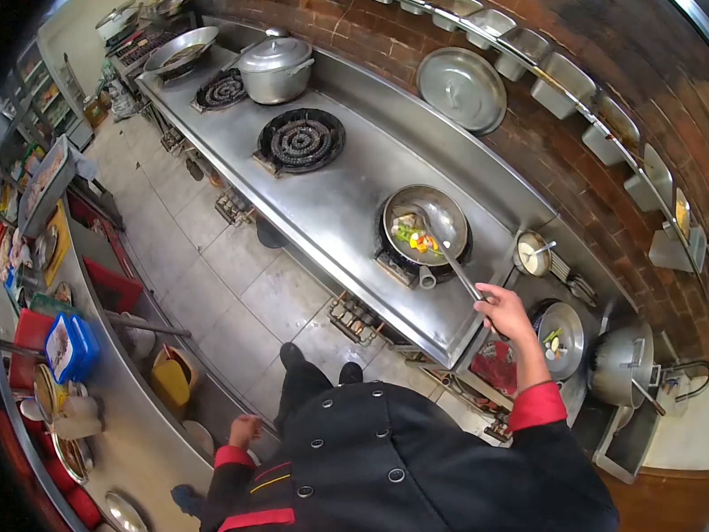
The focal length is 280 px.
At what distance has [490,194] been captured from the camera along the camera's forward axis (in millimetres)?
961

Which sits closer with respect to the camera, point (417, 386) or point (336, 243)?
point (336, 243)

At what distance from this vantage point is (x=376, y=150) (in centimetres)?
108.1

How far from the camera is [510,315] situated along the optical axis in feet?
1.499

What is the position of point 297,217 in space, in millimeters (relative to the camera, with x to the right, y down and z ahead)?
(-189, -157, 887)

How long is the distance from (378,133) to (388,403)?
1.034 metres

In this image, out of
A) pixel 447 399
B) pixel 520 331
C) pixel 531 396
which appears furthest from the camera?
pixel 447 399

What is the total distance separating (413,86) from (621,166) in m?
0.761

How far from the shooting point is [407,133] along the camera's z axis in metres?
1.032

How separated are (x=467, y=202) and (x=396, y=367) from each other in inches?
39.22

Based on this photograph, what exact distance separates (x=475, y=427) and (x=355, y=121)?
178.7 cm

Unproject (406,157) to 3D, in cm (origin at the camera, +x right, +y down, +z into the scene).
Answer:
(20.5, -44.1, 104.5)

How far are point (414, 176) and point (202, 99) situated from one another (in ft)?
3.672

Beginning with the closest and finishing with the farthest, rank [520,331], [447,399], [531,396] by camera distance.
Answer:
[531,396] → [520,331] → [447,399]

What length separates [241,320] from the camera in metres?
1.459

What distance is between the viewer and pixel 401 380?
4.924ft

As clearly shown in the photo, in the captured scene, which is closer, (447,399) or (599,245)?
(599,245)

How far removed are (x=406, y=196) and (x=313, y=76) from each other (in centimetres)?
84.9

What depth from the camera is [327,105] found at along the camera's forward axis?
3.579 ft

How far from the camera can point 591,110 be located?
0.347 metres

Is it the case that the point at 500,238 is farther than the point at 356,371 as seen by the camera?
No

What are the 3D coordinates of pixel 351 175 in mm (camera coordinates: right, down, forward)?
(-15, -314, 927)

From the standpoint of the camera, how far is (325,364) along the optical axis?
4.749 ft
